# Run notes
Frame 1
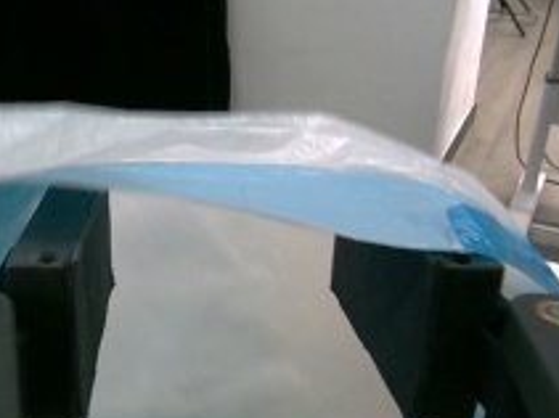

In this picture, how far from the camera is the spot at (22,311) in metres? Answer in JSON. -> {"result_m": 0.07}
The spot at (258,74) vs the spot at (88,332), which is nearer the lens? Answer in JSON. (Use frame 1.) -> {"result": "spot at (88,332)"}
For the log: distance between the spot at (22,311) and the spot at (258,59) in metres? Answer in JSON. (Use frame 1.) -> {"result_m": 1.97}
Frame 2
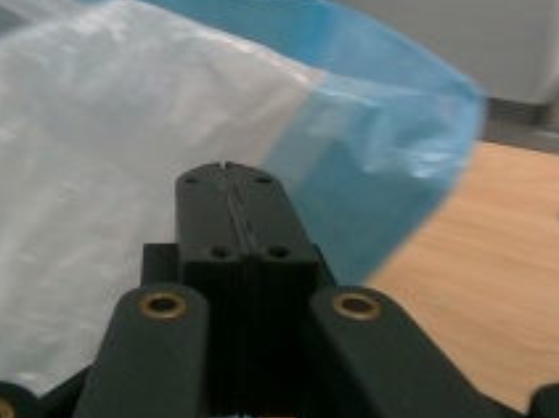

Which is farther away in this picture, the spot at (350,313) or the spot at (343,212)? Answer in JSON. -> {"result": "spot at (343,212)"}
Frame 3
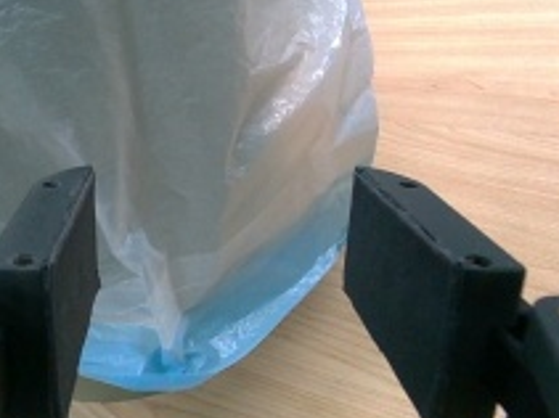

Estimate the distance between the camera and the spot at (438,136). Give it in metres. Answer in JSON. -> {"result_m": 0.36}
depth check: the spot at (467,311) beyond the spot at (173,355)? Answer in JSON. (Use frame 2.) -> {"result": true}
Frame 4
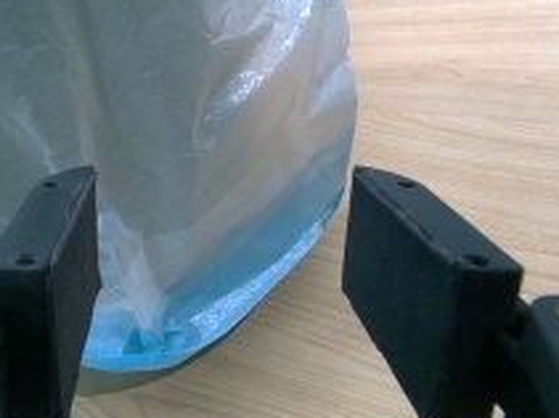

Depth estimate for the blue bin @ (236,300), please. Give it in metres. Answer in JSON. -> {"result_m": 0.20}
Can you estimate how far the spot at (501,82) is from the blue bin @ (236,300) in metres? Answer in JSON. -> {"result_m": 0.25}
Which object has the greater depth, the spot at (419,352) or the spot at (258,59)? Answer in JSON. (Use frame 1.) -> {"result": "spot at (258,59)"}
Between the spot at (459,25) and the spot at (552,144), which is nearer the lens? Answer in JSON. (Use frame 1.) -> {"result": "spot at (459,25)"}
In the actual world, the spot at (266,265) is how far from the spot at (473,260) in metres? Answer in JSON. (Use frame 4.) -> {"result_m": 0.14}
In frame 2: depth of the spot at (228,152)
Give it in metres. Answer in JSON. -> {"result_m": 0.16}
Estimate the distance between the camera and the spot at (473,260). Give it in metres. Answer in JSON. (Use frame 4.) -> {"result_m": 0.08}
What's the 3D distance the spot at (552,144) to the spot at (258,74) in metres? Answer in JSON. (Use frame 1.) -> {"result_m": 1.17}
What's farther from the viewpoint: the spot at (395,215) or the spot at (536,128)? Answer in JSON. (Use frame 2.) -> {"result": "spot at (536,128)"}
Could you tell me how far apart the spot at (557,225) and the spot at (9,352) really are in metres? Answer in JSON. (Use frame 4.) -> {"result_m": 0.25}
